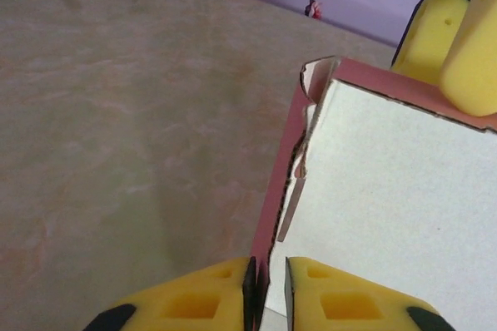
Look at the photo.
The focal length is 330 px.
- How far left/right must the TCP travel to sit in line with the paper box at column 404, row 191?
A: 4 cm to the left B: 4 cm to the right
- B
- how much up/down does the arm need to go, in the gripper frame, to face the paper box at column 404, row 191 straight on
A rough figure will do.
- 2 cm up.
